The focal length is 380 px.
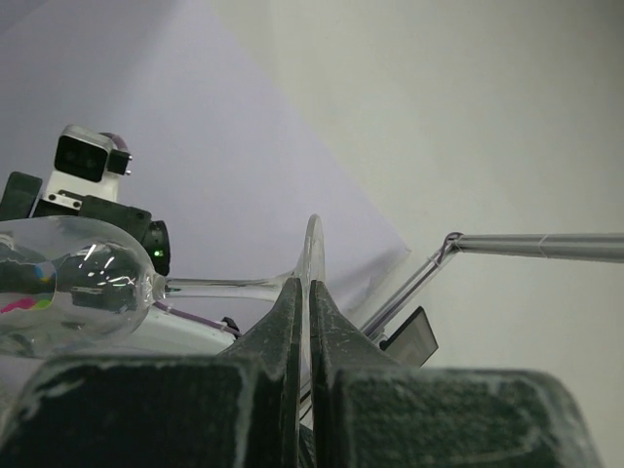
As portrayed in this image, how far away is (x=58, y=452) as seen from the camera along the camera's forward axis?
0.031 meters

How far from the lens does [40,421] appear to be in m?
0.031

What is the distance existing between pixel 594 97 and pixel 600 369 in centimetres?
83.6

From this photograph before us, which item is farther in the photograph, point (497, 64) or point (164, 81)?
point (497, 64)

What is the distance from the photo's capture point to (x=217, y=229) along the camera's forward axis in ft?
2.940

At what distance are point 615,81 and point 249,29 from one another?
113.0cm

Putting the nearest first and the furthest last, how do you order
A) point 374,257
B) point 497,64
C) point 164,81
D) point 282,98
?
point 164,81, point 282,98, point 374,257, point 497,64

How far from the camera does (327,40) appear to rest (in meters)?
0.969

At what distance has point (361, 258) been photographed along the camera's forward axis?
100.1 centimetres

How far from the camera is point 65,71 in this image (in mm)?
823

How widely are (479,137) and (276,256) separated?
673 millimetres

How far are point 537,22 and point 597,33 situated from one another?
21.2cm

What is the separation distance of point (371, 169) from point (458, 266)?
0.358 metres

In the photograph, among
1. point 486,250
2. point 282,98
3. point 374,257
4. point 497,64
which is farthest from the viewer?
point 497,64

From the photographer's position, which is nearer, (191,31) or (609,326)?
(191,31)

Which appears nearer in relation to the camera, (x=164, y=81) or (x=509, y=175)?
(x=164, y=81)

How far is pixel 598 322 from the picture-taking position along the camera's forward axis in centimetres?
115.4

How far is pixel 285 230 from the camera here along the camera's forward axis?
94.0cm

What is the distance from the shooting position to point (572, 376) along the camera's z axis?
44.67 inches

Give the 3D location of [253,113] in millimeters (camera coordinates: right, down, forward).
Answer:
(-137, -296, 914)

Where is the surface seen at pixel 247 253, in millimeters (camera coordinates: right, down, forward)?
(-153, 39, 915)

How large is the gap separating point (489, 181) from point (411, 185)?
0.249 meters

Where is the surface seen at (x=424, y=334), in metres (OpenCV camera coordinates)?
(0.247, 0.213, 0.825)
